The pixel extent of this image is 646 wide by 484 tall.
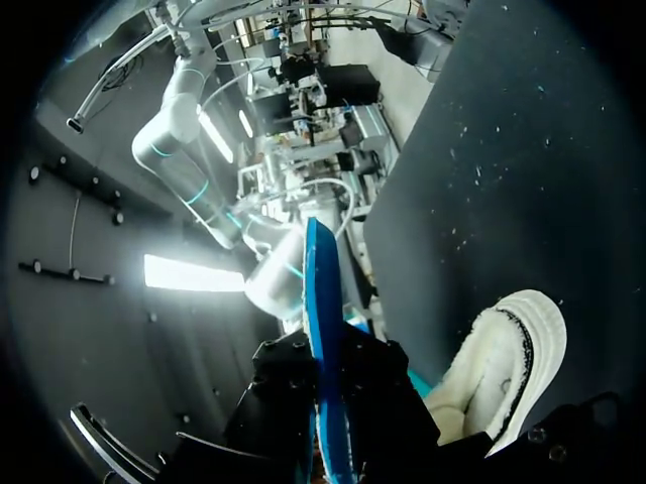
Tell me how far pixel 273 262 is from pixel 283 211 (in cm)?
184.5

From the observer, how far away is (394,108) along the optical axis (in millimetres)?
1513

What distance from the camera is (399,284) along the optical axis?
430 millimetres

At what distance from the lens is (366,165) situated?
84.77 inches

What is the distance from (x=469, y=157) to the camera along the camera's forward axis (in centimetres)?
14.3

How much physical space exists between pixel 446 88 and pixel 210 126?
424.1cm

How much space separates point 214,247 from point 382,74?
357.0 centimetres

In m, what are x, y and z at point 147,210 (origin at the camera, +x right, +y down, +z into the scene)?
(-2.216, -0.457, 1.891)

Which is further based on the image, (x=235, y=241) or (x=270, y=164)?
(x=270, y=164)

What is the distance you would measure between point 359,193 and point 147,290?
3.23 meters

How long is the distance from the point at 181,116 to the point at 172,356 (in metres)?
2.88

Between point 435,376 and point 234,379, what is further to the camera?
point 234,379

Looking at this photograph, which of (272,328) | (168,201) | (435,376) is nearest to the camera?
(435,376)

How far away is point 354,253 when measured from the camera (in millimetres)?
1269

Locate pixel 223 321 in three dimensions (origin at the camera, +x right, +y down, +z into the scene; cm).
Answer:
(-187.1, 131.6, 332.2)

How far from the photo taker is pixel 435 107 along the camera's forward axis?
161 millimetres

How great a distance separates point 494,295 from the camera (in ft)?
0.48

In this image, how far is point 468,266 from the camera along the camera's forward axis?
184mm

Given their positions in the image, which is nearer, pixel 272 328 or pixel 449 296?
pixel 449 296

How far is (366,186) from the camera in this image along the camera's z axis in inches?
122.79

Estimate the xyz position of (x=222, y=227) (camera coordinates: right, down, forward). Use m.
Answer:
(-0.328, -0.062, 0.602)

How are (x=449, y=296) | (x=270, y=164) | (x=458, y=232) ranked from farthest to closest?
1. (x=270, y=164)
2. (x=449, y=296)
3. (x=458, y=232)

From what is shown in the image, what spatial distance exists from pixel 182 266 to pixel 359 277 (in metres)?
1.89
